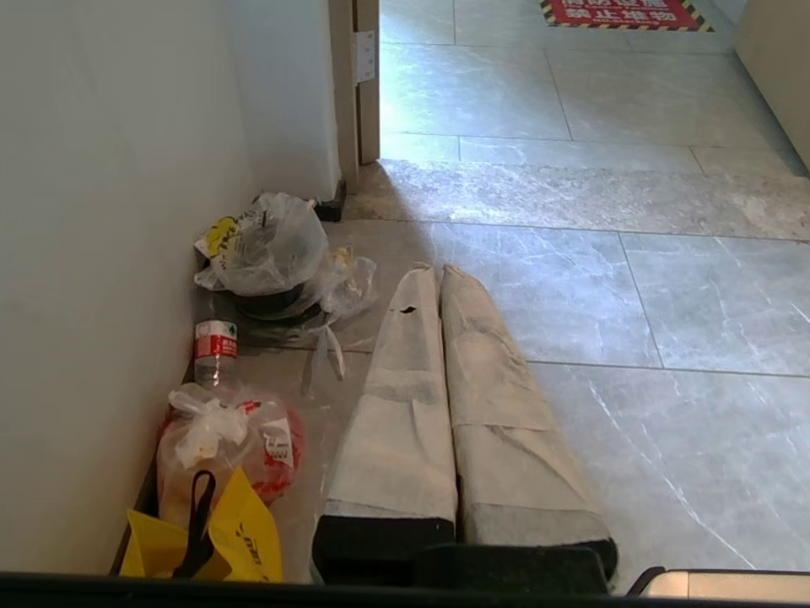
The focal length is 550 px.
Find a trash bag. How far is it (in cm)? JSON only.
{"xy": [261, 246], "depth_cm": 85.8}
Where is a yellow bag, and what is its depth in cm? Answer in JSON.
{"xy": [239, 530], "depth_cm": 55.8}
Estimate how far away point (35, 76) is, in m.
0.490
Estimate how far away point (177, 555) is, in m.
0.512
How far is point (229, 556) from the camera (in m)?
0.512
